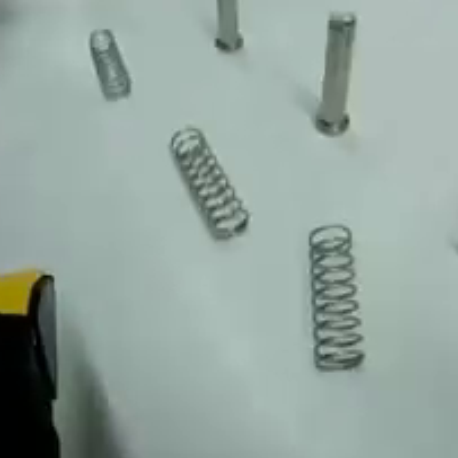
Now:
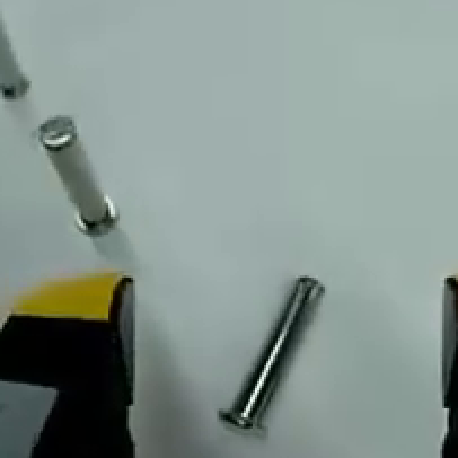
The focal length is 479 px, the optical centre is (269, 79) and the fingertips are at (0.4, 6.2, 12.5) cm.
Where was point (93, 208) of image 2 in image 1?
[338, 109]
